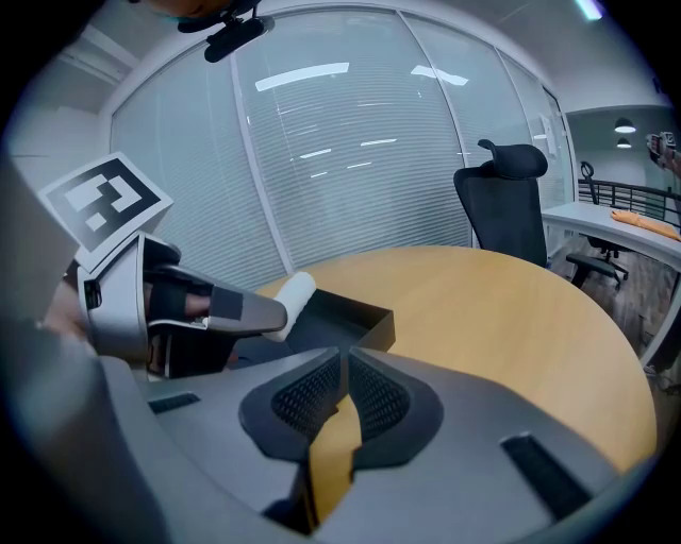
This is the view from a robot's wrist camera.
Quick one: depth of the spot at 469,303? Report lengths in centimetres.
23.8 centimetres.

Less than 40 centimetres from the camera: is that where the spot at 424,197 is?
No.

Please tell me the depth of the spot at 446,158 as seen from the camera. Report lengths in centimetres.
I'd say 67.9 centimetres.

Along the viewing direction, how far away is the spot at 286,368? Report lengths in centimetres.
I'd say 7.3 centimetres.

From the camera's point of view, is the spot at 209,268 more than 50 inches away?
No.

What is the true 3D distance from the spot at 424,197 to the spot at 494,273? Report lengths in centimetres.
Approximately 59.8 centimetres.

